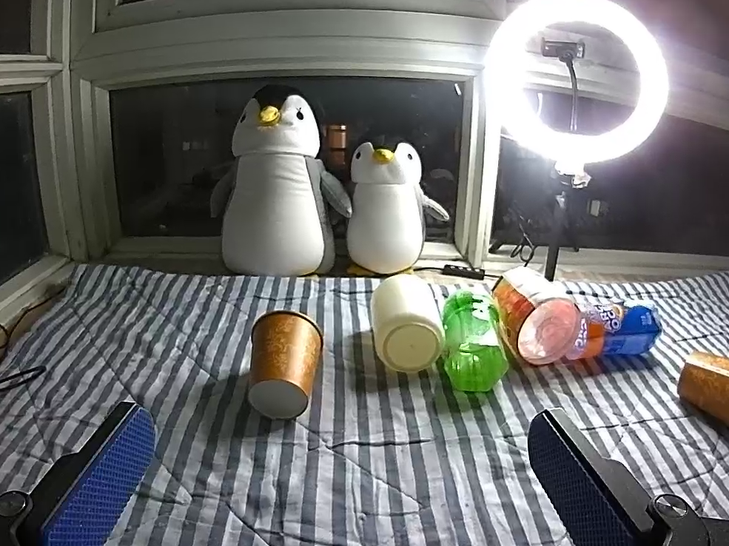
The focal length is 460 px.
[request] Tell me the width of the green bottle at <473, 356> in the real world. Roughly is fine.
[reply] About 0.05 m
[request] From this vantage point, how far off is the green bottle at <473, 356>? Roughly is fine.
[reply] About 0.42 m
